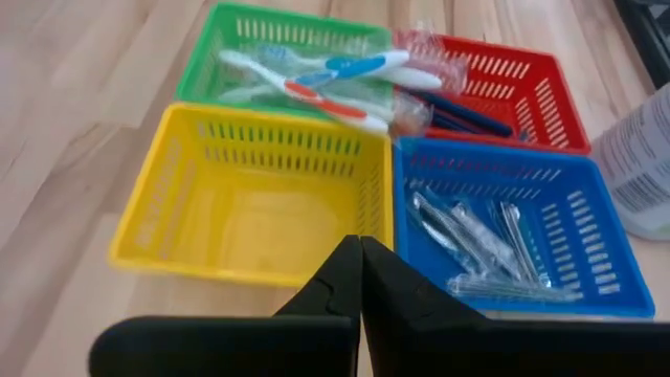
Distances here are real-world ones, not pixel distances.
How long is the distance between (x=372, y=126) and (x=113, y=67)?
0.256 metres

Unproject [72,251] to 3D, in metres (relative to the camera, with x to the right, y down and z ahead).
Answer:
(-0.176, 0.041, 0.229)

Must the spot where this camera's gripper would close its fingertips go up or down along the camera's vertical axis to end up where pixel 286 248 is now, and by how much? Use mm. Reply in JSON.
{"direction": "down", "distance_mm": 23}

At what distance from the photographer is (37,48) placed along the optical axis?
1.020 feet

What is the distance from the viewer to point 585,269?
0.762 feet

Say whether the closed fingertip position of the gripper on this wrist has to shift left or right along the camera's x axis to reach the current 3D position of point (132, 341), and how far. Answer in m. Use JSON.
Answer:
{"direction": "left", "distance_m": 0.031}

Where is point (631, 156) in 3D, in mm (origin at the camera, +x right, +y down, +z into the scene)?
(232, -28, 260)

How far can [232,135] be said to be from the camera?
0.244 metres

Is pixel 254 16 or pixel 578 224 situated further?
pixel 254 16

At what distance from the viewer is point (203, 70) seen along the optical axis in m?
0.263

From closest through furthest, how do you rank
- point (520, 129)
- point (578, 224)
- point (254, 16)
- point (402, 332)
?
point (402, 332) < point (578, 224) < point (254, 16) < point (520, 129)

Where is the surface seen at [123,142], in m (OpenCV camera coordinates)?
(-0.169, -0.040, 0.274)

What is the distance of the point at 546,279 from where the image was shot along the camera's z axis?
250 mm

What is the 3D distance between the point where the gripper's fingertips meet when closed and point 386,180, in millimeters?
113

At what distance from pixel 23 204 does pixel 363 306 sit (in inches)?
10.86

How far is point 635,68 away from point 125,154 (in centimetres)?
56.1

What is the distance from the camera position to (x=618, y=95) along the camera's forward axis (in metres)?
0.377

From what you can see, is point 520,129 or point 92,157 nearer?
point 92,157

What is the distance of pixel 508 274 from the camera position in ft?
0.791

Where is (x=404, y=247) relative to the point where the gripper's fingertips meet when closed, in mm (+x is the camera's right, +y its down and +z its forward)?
(32, 14, 88)

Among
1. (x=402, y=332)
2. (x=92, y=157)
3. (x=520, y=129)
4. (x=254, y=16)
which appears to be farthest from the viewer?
(x=520, y=129)

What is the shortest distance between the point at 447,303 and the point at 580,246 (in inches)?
9.21

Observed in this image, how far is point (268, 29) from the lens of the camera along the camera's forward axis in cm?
29.7

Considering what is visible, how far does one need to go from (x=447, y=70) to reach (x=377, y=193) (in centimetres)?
10.0

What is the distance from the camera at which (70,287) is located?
21.8 cm

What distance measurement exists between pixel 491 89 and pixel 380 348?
32.5 centimetres
